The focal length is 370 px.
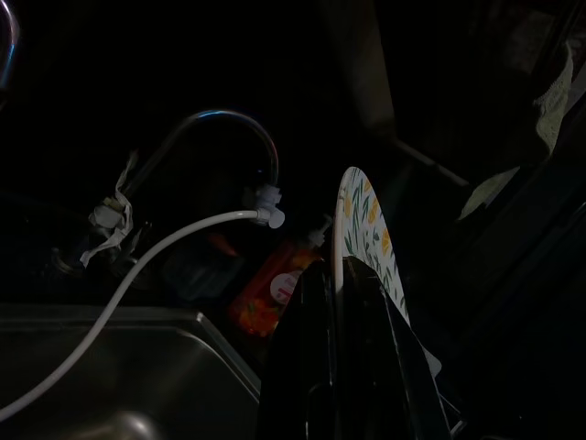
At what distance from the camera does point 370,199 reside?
0.19 metres

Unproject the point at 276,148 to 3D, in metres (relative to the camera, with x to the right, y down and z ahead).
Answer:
(-0.024, -0.091, 0.471)

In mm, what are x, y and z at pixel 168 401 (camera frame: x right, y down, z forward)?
(-202, 289, 585)

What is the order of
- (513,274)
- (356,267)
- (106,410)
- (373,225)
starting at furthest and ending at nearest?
(513,274) → (106,410) → (373,225) → (356,267)

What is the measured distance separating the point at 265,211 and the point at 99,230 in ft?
0.68

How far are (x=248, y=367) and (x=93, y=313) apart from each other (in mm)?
269

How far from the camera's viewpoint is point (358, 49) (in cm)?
54.1

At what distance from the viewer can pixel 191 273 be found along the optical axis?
2.039ft

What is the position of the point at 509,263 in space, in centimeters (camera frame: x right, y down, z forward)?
(50.8, 10.4, 86.9)

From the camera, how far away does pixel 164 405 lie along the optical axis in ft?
1.92

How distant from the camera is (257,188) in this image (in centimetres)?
53.4

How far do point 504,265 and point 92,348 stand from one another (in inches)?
33.67

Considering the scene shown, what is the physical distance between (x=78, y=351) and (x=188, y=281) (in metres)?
0.21

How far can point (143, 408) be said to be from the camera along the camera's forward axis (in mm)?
575

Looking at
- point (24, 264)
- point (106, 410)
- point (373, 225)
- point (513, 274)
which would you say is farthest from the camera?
point (513, 274)

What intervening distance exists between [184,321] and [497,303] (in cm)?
71.0

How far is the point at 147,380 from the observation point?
0.57m

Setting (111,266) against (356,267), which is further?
(111,266)

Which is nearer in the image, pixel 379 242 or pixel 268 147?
pixel 379 242

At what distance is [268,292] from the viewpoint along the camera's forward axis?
68.0 cm

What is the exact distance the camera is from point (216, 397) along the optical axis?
1.922 ft

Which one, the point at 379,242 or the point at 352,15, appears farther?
the point at 352,15

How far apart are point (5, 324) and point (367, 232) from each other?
383mm
